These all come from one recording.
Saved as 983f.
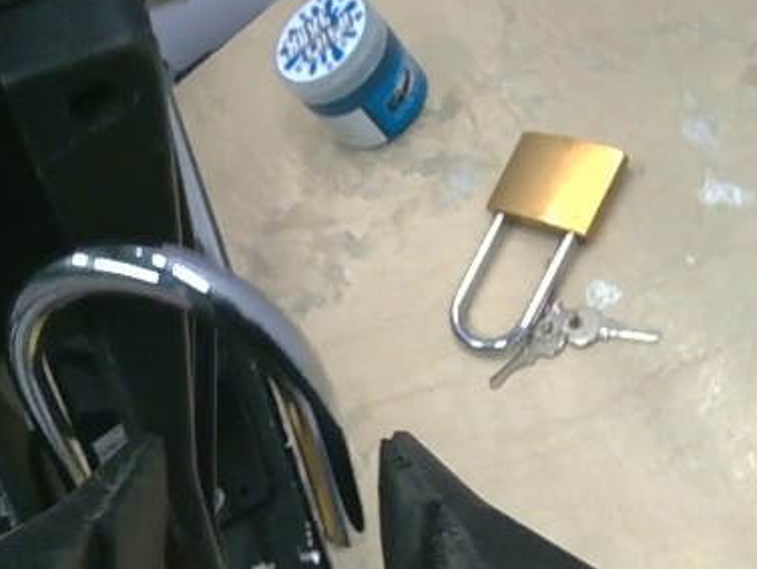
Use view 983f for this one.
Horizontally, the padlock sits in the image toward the right.
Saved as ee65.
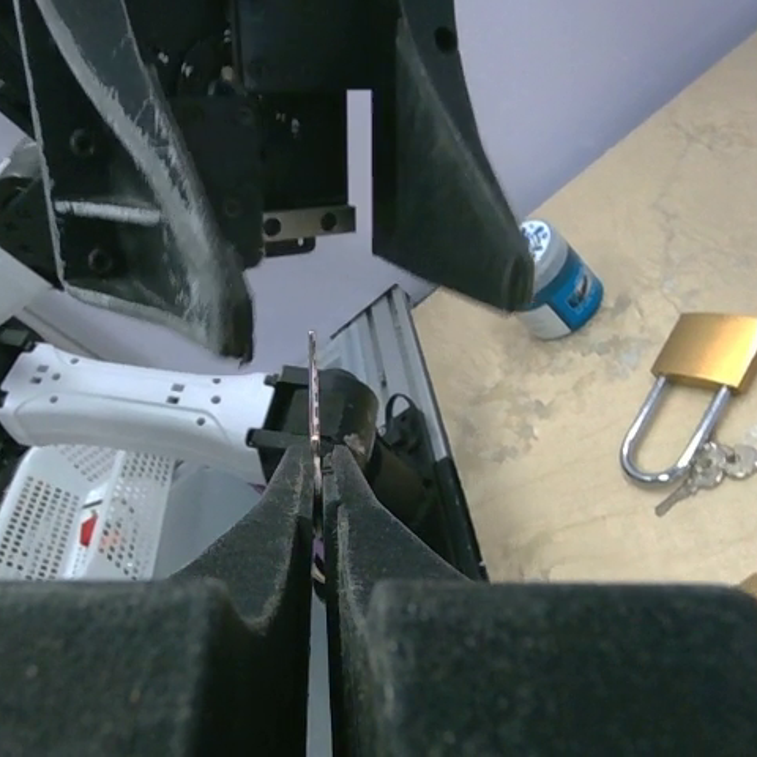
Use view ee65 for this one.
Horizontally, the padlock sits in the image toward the right.
